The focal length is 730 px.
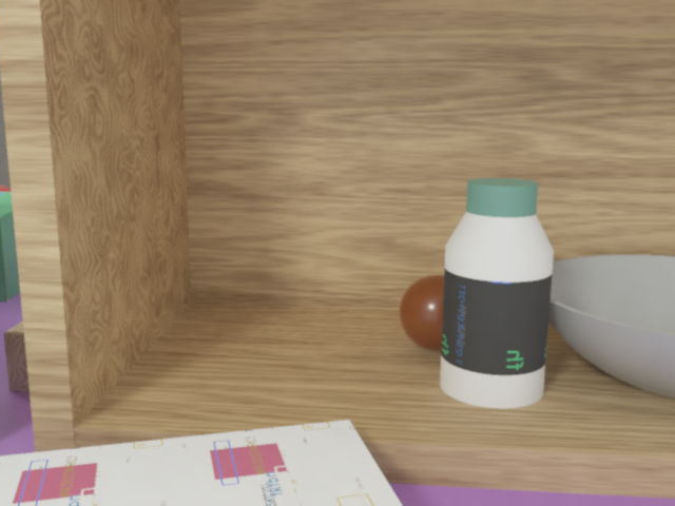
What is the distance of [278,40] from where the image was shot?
423mm

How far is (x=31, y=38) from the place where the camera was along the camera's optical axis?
0.259 metres

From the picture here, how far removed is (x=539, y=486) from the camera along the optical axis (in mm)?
282

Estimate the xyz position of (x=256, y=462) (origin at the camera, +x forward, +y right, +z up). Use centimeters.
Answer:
(24.9, -2.8, -7.2)

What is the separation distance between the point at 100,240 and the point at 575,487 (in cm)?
21.9

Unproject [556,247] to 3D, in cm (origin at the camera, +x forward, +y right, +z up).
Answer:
(43.8, 13.0, 0.3)

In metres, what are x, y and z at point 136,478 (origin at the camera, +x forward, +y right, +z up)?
(0.237, -0.066, -0.074)

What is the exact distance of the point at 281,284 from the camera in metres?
0.456

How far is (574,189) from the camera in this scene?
0.429 m

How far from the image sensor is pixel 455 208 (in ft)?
1.434

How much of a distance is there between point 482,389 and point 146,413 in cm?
14.4

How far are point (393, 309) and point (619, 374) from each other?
15.8 cm

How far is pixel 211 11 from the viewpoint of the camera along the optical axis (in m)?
0.423

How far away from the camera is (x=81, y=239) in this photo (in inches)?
11.64

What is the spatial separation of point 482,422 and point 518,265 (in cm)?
6.7

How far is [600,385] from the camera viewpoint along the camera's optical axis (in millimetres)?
341
